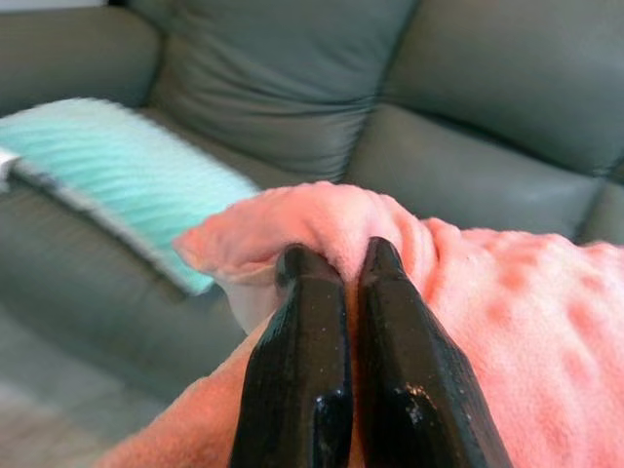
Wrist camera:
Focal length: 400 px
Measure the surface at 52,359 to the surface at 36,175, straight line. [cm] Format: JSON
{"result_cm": 51.9}
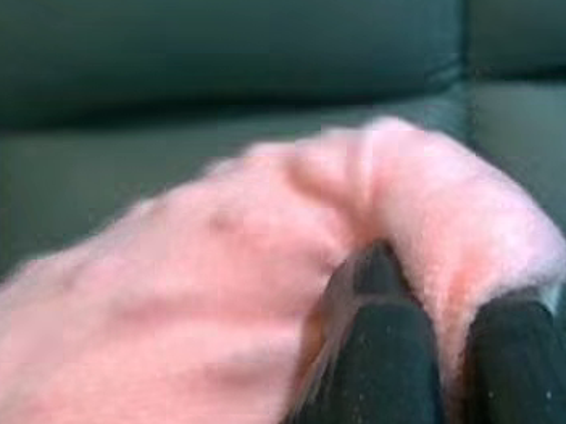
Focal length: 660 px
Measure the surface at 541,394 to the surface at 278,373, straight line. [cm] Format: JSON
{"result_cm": 4.3}
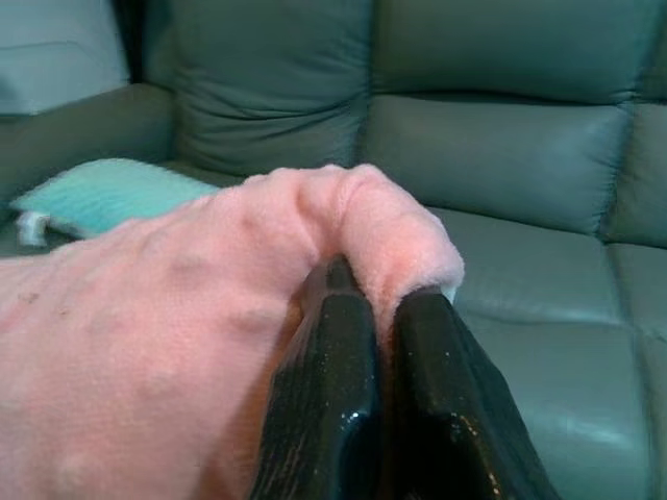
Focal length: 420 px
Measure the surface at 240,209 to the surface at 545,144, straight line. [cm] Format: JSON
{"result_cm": 88.9}
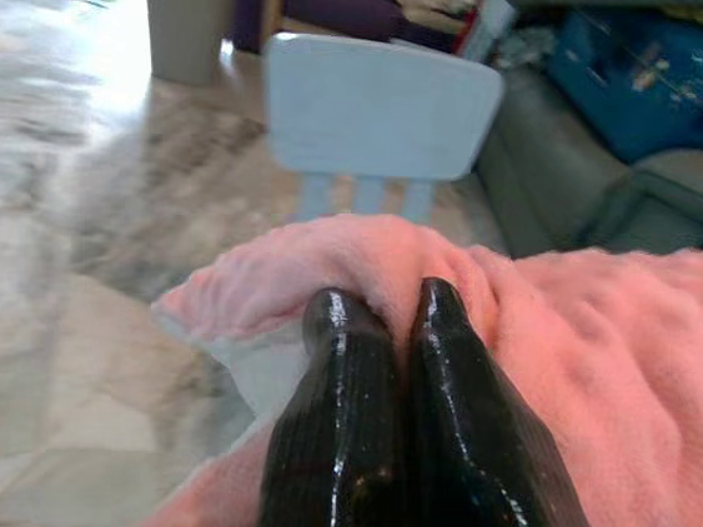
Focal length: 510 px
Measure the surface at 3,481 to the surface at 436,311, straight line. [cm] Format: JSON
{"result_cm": 97.0}
